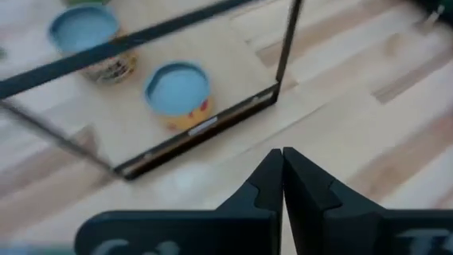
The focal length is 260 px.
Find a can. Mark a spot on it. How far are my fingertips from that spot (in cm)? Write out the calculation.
Where the fingertips would meet: pixel (281, 159), depth ≈ 11.0 cm
Can: pixel (177, 87), depth ≈ 26.5 cm
Forward = object depth - fingertip depth = 26.5 - 11.0 = 15.5 cm
Right of the fingertips ≈ -9.2 cm
Down from the fingertips ≈ -4.7 cm
Total distance = √(forward² + right² + down²) = √(15.5² + (-9.2)² + (-4.7)²) = 18.6 cm
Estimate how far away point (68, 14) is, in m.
0.261
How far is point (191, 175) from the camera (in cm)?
29.6
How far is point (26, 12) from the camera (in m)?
0.399
